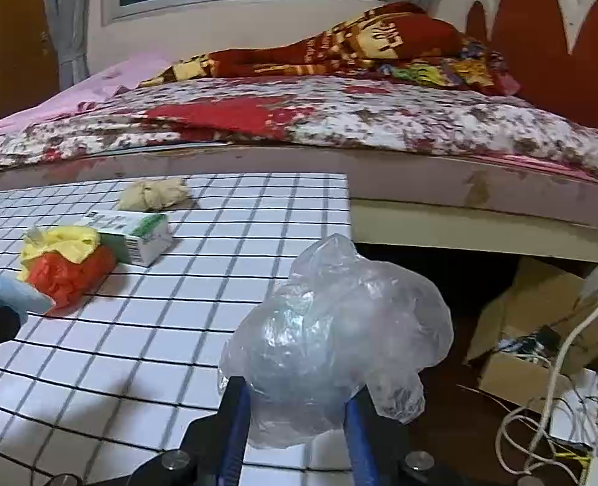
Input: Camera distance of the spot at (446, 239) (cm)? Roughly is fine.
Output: Roughly 74 cm
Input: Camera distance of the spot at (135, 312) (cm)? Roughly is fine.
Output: Roughly 32 cm
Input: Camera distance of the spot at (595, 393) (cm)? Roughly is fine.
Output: Roughly 65 cm
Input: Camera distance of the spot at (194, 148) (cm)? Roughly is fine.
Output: Roughly 66 cm
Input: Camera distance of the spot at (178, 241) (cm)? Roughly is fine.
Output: Roughly 43 cm
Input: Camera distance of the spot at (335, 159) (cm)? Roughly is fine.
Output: Roughly 65 cm
